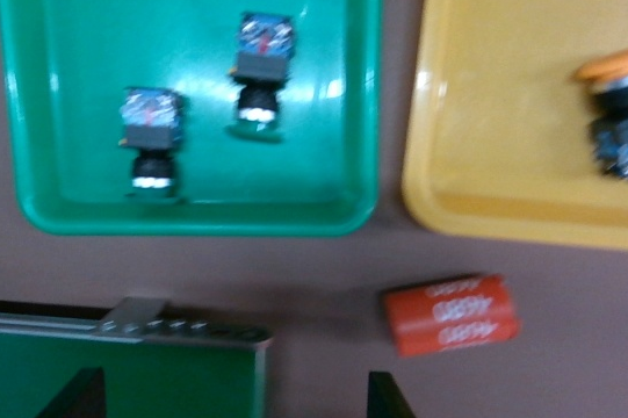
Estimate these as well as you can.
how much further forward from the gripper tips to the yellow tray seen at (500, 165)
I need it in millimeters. 159 millimeters ahead.
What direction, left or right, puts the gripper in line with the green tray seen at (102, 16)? Should be left.
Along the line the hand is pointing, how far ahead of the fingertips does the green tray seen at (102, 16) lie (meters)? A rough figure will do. 0.18 meters more.
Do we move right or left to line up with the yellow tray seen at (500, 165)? Right, I think.
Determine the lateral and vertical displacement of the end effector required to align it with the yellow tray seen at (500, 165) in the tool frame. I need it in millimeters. Move 175 millimeters right and 79 millimeters up.
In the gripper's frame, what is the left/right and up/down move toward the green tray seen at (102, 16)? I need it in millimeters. You'd move 106 millimeters left and 184 millimeters up.
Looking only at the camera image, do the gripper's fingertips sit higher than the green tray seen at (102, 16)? No.
